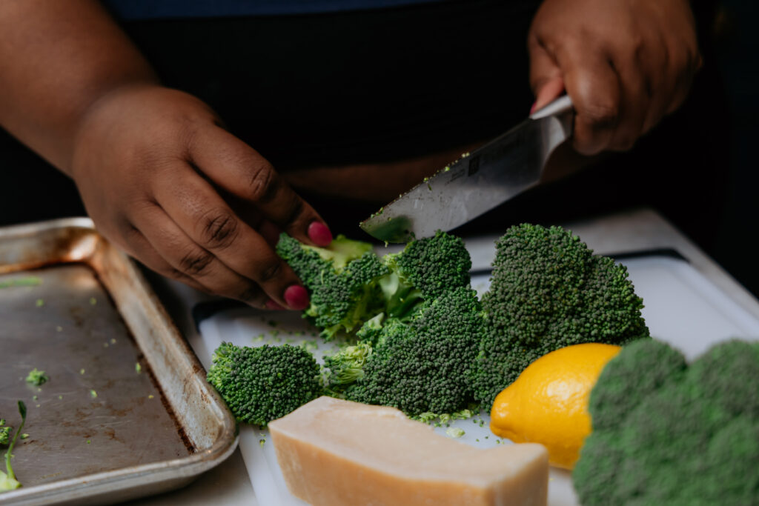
Q: i need the depth for the broccoli crown near (549, 304)
A: Around 58.1 centimetres.
Q: i need the depth for the lemon
A: Around 53.0 centimetres.
Q: i need the depth for the knife
A: Around 64.4 centimetres.
Q: i need the depth for the point at (601, 239)
A: Around 81.7 centimetres.
